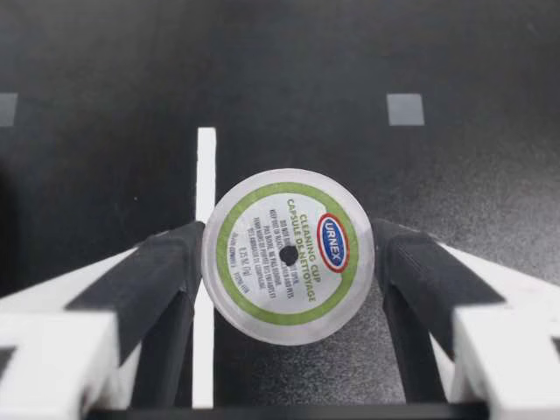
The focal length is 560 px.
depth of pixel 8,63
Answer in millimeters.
About 295 mm from the camera.

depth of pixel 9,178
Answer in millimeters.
About 278 mm from the camera.

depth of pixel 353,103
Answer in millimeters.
About 304 mm from the camera.

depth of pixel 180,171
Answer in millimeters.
About 285 mm from the camera.

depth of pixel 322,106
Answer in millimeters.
About 302 mm from the camera.

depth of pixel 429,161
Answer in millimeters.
About 298 mm from the camera.

